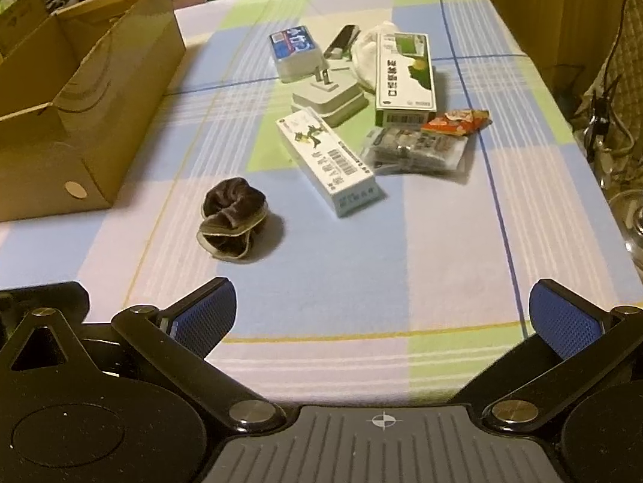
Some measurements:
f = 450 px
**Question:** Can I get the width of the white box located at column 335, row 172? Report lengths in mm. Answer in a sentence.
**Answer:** To grasp the white box located at column 335, row 172, the gripper must open about 42 mm.

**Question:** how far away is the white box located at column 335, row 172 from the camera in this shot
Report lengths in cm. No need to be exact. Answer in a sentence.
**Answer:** The z-distance from the camera to the white box located at column 335, row 172 is 36 cm.

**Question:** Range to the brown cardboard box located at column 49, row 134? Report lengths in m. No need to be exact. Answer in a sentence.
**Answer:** The depth of the brown cardboard box located at column 49, row 134 is 0.33 m.

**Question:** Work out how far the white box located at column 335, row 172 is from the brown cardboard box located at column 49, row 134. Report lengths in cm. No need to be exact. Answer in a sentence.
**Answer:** The real-world distance between the white box located at column 335, row 172 and the brown cardboard box located at column 49, row 134 is approximately 27 cm.

